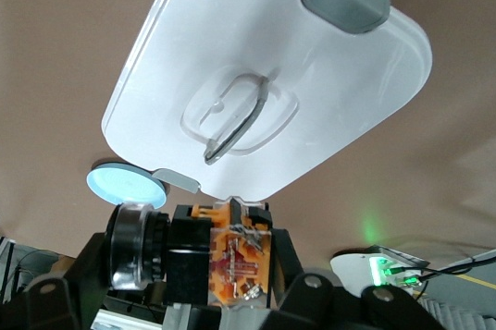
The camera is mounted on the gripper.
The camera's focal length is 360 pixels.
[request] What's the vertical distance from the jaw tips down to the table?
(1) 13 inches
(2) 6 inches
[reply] 1
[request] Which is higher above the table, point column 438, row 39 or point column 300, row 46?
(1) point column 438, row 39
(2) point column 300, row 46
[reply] 2
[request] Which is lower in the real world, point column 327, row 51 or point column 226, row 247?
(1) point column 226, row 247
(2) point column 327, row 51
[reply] 2
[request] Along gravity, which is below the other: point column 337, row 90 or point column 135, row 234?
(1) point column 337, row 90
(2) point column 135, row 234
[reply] 1
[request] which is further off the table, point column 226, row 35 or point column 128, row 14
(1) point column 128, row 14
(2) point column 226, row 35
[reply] 2
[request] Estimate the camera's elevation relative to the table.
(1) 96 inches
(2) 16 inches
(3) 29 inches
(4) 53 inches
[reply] 2
